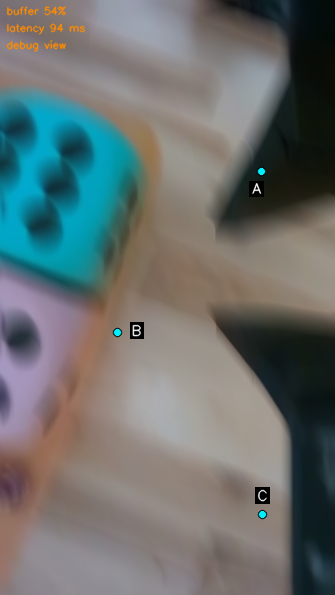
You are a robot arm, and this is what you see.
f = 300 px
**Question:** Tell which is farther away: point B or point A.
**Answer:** point B

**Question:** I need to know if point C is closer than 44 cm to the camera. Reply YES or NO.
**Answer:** YES.

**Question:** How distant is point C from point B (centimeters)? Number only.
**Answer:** 16.2

